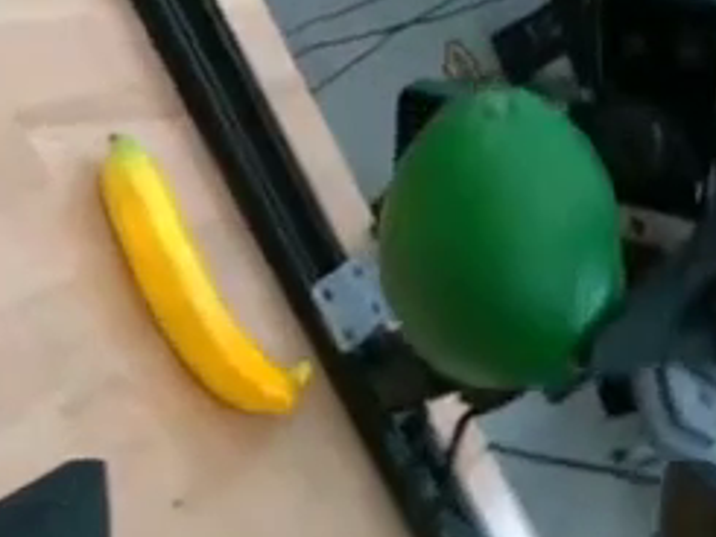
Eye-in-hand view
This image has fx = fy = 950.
Q1. Set the gripper width for the large green fruit located at 498,220: how wide is it? Roughly is fine. Answer in a sentence.
A1. The true width of the large green fruit located at 498,220 is 0.06 m.

Q2. i need the depth for the large green fruit located at 498,220
Roughly is fine. Answer in a sentence.
A2. The depth of the large green fruit located at 498,220 is 0.24 m.

